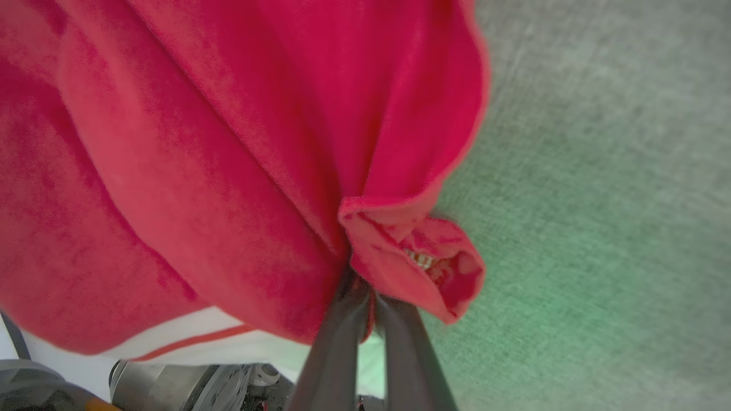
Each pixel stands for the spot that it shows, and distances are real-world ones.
Prompt: Distance from pixel (137, 384) to pixel (128, 394)?
Response: 1.7 cm

Prompt: Let me know the depth of pixel (128, 394).
Response: 26.8 cm

Prompt: Guess how far pixel (137, 384) is from the lens.
Response: 26.7 cm

